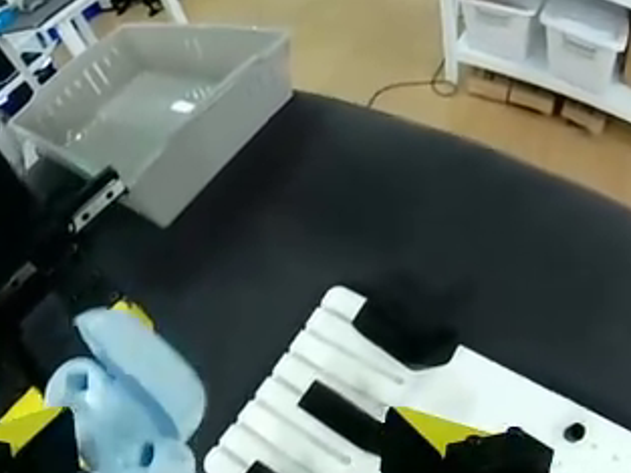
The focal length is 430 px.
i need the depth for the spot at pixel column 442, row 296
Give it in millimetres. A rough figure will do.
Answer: Roughly 291 millimetres from the viewpoint.
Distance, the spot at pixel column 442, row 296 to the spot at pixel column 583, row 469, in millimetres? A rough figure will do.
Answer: Straight line: 158 millimetres.
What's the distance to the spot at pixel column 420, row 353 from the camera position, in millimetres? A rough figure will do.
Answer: Depth: 238 millimetres.
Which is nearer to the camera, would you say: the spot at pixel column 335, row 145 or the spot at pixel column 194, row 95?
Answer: The spot at pixel column 335, row 145 is closer to the camera.
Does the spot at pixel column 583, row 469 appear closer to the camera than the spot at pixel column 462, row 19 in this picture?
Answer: yes
